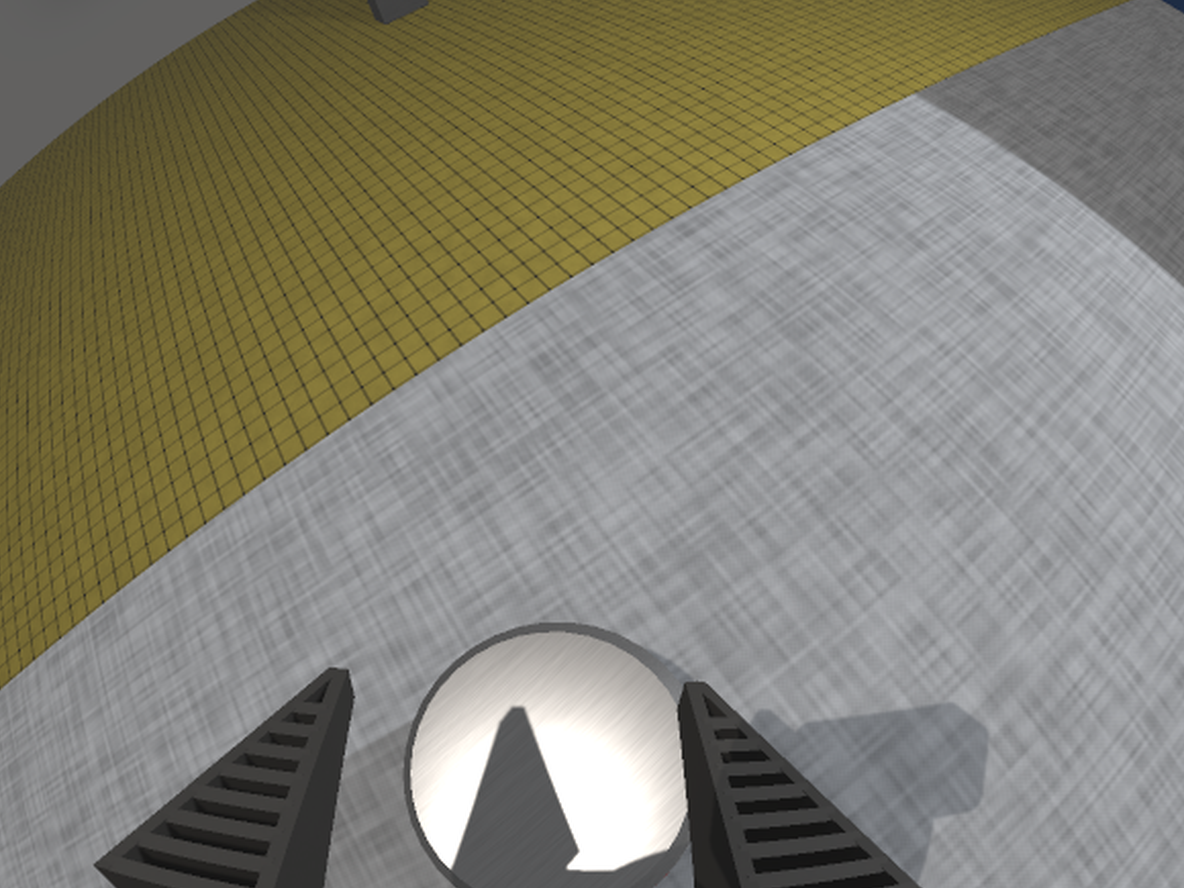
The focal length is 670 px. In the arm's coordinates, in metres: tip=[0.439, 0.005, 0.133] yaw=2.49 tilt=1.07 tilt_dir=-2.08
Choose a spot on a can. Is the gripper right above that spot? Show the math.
Can: pixel (550, 772)
Where the gripper would land, going straight down: (572, 728)
Offset right in the image ~ -0.006 m
Offset up in the image ~ -0.011 m
Image right, in the arm's axes = (cos(yaw), sin(yaw)) = (cos(2.49), sin(2.49)) = (-0.795, 0.606)
Image up, in the arm's axes = (-sin(yaw), cos(yaw)) = (-0.606, -0.795)
Move = offset right * image right + offset up * image up = -0.006 * (-0.795, 0.606) + (-0.011) * (-0.606, -0.795) = (0.011, 0.005) m
Goal = tip + move = (0.439, 0.005) + (0.011, 0.005) = (0.450, 0.010) m
Length of the move = sqrt(0.011**2 + 0.005**2) = 0.012 m
Lined up (within 0.02 m)? 0.012 < 0.02, so yes
